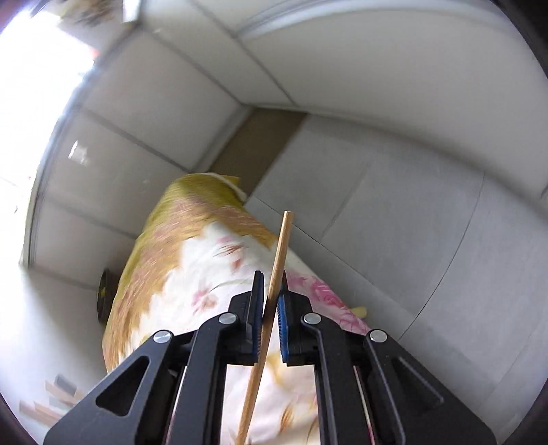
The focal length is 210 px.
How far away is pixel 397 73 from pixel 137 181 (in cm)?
94.3

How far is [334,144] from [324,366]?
25.05 inches

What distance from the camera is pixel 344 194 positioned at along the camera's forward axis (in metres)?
0.51

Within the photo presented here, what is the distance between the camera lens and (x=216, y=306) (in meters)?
0.20

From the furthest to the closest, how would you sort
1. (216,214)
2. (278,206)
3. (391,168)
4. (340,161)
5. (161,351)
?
1. (278,206)
2. (340,161)
3. (391,168)
4. (216,214)
5. (161,351)

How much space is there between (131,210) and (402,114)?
3.344 ft

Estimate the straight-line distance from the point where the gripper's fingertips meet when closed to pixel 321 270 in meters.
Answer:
0.38

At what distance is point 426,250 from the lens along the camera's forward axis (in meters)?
0.34

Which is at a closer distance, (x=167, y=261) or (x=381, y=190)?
(x=167, y=261)

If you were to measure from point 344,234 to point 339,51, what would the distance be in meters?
0.41

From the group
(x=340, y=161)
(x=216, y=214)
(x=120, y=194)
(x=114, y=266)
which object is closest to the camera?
(x=216, y=214)

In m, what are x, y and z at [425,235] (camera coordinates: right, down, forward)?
(0.327, 0.019, 0.356)

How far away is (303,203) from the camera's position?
0.58 meters

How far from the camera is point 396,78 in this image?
0.847 feet

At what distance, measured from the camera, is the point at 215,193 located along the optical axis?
0.37m

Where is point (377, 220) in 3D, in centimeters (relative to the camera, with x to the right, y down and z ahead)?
(24.4, -1.4, 43.8)

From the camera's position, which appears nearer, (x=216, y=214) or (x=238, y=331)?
(x=238, y=331)

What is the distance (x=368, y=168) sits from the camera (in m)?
0.49

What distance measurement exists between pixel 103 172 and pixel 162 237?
24.97 inches

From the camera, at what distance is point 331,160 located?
0.58 meters

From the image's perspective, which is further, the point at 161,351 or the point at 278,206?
the point at 278,206

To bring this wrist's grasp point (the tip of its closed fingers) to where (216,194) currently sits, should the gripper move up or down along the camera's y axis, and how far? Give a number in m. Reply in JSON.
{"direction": "up", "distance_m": 0.095}

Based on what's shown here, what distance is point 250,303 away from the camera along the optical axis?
0.287 feet

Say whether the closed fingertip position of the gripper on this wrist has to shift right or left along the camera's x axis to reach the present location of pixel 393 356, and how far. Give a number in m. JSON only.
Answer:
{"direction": "right", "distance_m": 0.038}

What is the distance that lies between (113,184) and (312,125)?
821 millimetres

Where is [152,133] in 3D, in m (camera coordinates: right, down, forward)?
(-0.476, -0.377, 0.699)

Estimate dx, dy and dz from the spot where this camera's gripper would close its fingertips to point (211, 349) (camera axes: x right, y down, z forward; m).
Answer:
(-0.019, 0.001, -0.074)
